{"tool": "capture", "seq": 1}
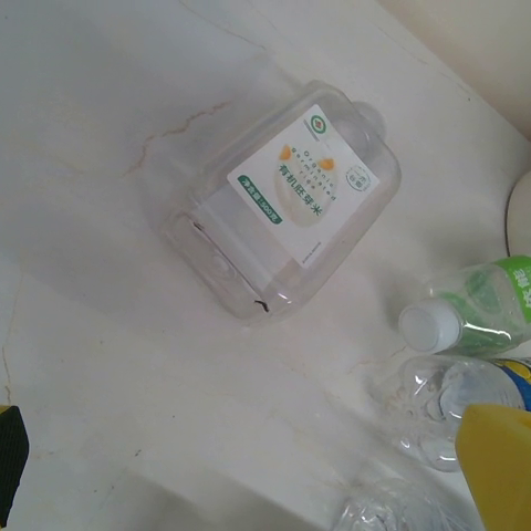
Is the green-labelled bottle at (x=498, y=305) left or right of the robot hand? Right!
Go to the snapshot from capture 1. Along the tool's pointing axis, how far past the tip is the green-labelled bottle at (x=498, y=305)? 163 mm from the fingertips.
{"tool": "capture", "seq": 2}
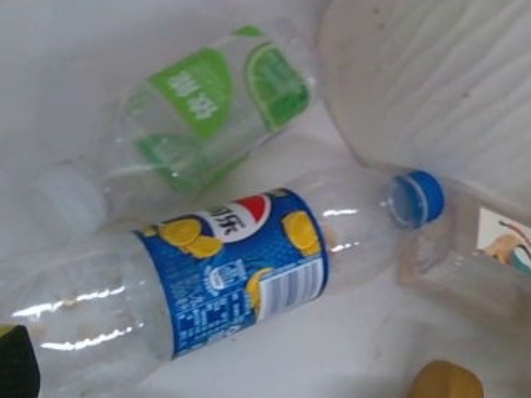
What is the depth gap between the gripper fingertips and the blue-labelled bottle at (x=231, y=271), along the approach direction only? Around 120 mm forward.
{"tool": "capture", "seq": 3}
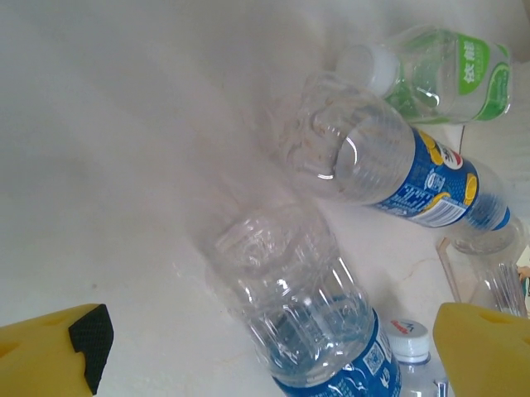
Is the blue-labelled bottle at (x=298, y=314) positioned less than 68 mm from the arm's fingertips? no
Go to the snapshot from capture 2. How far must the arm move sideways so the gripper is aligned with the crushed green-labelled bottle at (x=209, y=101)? For the crushed green-labelled bottle at (x=209, y=101): 51 mm left.
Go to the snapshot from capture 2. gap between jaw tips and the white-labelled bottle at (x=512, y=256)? I estimate 241 mm.
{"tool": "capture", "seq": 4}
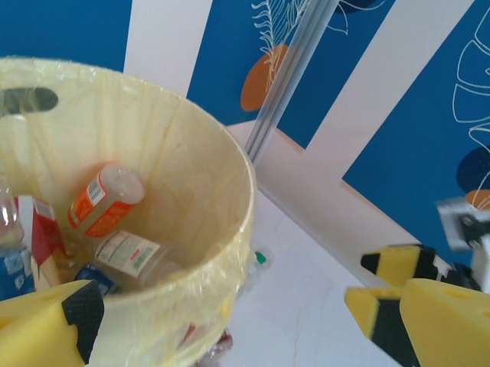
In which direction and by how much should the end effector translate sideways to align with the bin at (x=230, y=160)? For the bin at (x=230, y=160): 17 mm left.
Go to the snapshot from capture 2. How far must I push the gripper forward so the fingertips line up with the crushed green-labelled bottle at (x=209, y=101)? Around 182 mm forward.
